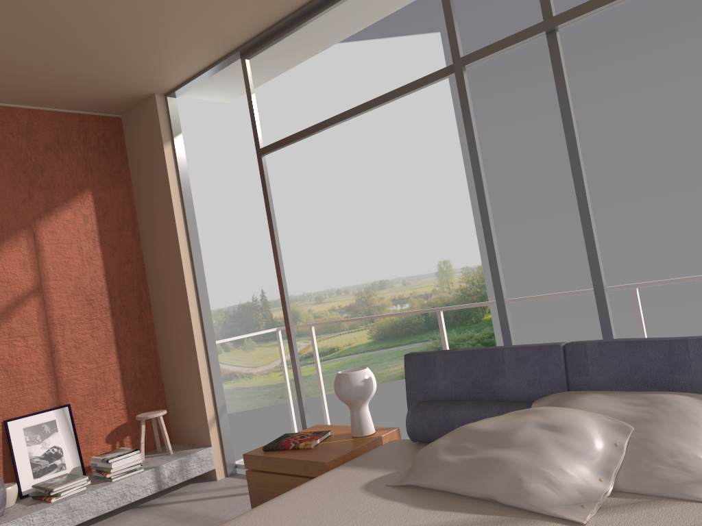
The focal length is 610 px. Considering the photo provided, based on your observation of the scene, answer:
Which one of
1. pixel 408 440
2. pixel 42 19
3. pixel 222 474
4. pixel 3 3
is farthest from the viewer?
pixel 222 474

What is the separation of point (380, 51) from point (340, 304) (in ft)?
31.6

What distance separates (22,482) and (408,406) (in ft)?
9.75

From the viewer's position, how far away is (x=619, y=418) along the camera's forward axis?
206 centimetres

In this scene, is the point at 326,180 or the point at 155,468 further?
the point at 326,180

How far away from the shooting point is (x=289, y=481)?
9.74 ft

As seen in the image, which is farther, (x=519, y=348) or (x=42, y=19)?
(x=42, y=19)

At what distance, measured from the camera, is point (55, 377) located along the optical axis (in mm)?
4604

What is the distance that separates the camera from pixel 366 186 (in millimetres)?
22472

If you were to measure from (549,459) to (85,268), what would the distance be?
410 centimetres

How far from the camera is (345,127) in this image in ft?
73.8

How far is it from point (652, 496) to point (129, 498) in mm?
3624

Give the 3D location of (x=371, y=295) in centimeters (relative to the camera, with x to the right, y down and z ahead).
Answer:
(77, 119, 2225)

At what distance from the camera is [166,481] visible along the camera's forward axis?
451 centimetres

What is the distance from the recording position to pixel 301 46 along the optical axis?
4524mm

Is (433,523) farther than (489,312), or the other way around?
(489,312)

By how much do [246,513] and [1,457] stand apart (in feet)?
9.45

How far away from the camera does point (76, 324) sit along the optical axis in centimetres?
478

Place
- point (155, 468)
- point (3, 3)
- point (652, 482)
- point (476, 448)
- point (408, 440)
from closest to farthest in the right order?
point (652, 482), point (476, 448), point (408, 440), point (3, 3), point (155, 468)

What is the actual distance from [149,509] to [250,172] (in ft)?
60.3

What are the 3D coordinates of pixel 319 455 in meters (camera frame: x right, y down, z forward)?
(-0.15, 0.93, 2.93)

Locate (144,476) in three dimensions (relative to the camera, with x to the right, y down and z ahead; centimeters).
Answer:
(-149, 154, 439)

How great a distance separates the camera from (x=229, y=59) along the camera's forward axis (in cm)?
446
